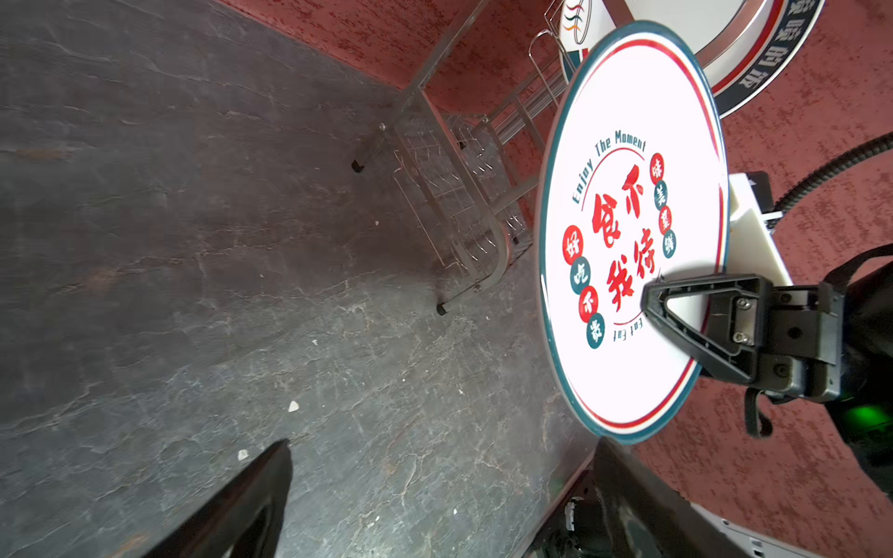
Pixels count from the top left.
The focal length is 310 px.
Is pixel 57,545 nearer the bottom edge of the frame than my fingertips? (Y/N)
Y
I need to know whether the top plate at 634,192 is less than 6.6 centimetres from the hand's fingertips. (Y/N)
N
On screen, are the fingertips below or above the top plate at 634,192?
below
